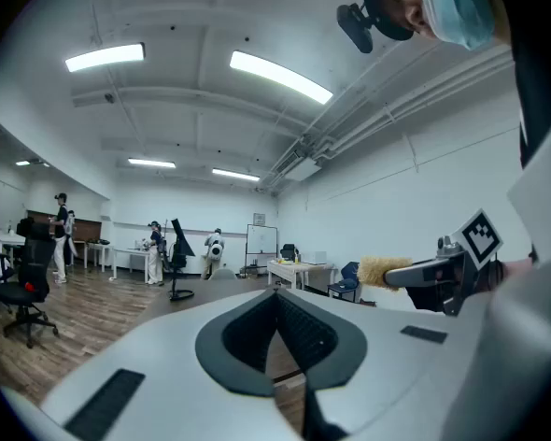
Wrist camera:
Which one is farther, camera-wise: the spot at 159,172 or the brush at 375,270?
The spot at 159,172

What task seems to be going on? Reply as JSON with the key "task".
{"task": "using a hand-held gripper to hold a tan, fuzzy-headed tool"}

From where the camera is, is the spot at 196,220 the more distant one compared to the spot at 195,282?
Yes

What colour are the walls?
White

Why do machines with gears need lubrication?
Lubrication reduces friction and wear between the moving gear teeth.

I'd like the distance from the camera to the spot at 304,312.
0.07 meters

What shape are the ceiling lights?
Long rectangles

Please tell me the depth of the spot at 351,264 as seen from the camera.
2.27 meters

